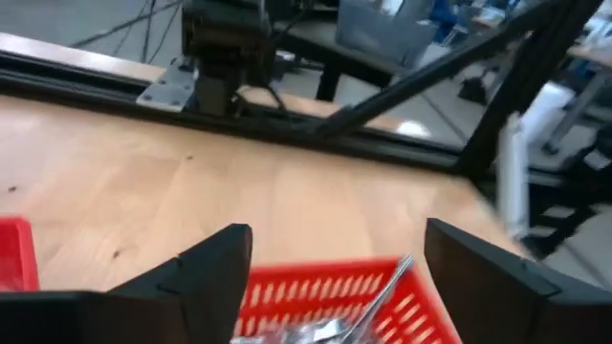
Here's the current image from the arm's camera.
1. Checking: how far is pixel (345, 271) from my camera right now? Tell me briefly.
The z-distance from the camera to pixel (345, 271) is 6.6 inches.
2. Does pixel (409, 130) sit beyond the 40 inches mark from the camera? Write 1 for yes and 0 for no.
0
3. i need the depth for pixel (398, 185)
Tell me briefly.
In camera coordinates, pixel (398, 185) has a depth of 14.1 inches.
4. Between pixel (190, 263) and pixel (335, 330), which is further from where the shot was taken? Tell me briefly.
Of the pair pixel (335, 330) and pixel (190, 263), the one farther out is pixel (335, 330).
5. Check if pixel (113, 219) is closer to camera than pixel (229, 270). Write 1 for yes and 0 for no.
0
